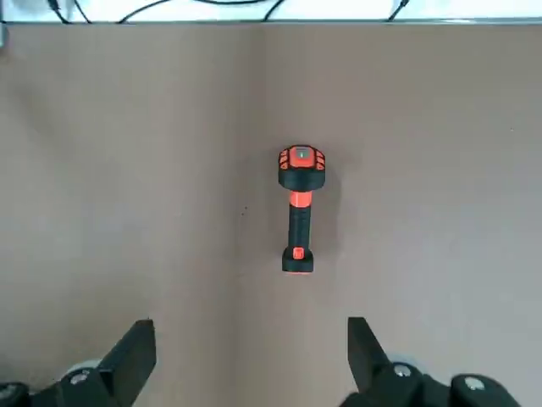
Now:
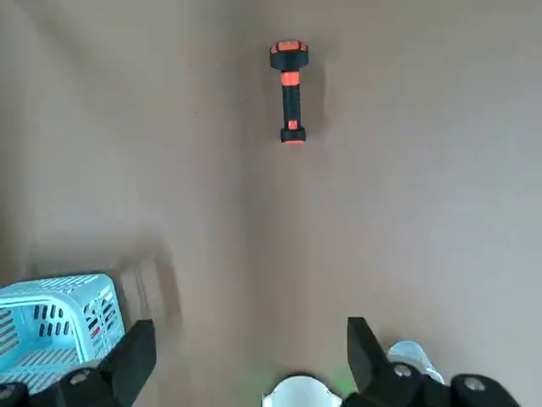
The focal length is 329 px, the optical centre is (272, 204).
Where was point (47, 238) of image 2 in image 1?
out of view
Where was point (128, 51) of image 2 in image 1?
[112, 137]
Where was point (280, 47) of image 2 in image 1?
[292, 162]
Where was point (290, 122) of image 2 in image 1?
[296, 249]
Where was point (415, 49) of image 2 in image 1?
[449, 173]
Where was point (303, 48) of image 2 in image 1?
[319, 165]
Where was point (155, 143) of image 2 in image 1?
[130, 245]
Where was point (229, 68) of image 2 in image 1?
[228, 169]
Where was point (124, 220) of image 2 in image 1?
[81, 329]
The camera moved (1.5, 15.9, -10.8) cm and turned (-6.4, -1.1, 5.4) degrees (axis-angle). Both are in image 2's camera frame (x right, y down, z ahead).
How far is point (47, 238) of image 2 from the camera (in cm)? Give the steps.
In image 1: out of view, so can't triangulate
Depth by eye ~ 76.2 cm
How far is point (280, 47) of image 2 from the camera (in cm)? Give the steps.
In image 1: (292, 162)
Lens distortion: small
Corrected for the turn = (292, 162) rotated by (6.4, 1.1, -5.4) degrees = (293, 122)
Parallax in y = 122 - 47 = 75 px
Pixels from centre = 122 - 204 = -82 px
Depth = (focal length * move down - pixels from centre * move ahead) / parallax = (329 * 15.9 - (-82) * (-10.8)) / 75 = (5231.1 - 885.6) / 75 = 4345.5 / 75 = 57.9 cm
